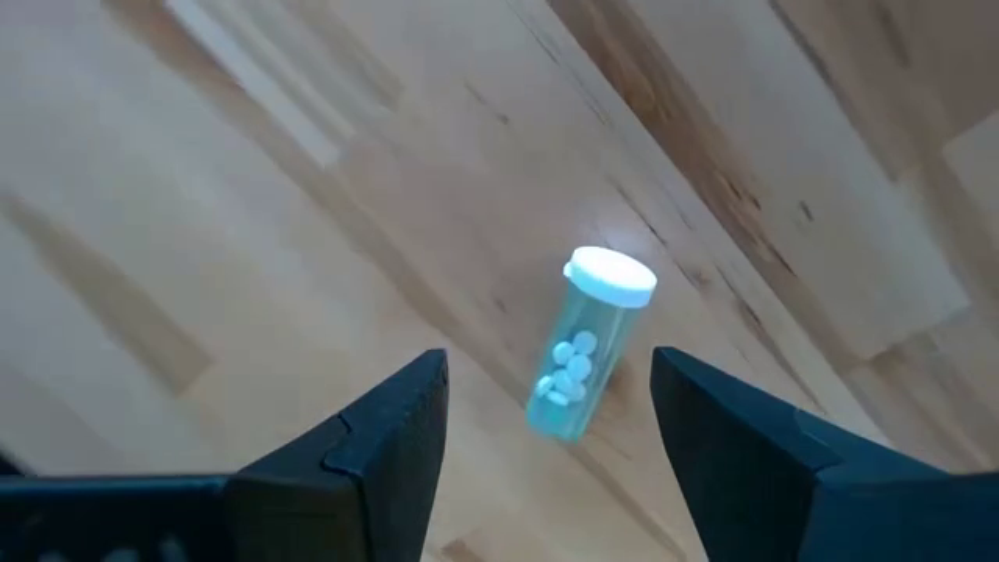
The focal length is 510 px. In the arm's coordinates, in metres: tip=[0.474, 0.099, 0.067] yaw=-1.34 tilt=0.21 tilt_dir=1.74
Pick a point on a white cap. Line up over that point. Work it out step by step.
White cap: at (604, 272)
Where the gripper would land: (576, 290)
Gap right in the picture ~ 0.007 m
Gap up in the picture ~ 0.005 m
Picture right, in the arm's axes = (cos(yaw), sin(yaw)) = (cos(-1.34), sin(-1.34)) = (0.229, -0.973)
Picture up, in the arm's axes = (-sin(yaw), cos(yaw)) = (0.973, 0.229)
Move = gap right * picture right + gap up * picture up = 0.007 * (0.229, -0.973) + 0.005 * (0.973, 0.229) = (0.006, -0.006) m
Target = tip + move = (0.474, 0.099) + (0.006, -0.006) = (0.480, 0.093) m
Length of the move = sqrt(0.006**2 + (-0.006)**2) = 0.008 m
Lined up to begin with (within 0.02 m)? 0.008 < 0.02, so yes
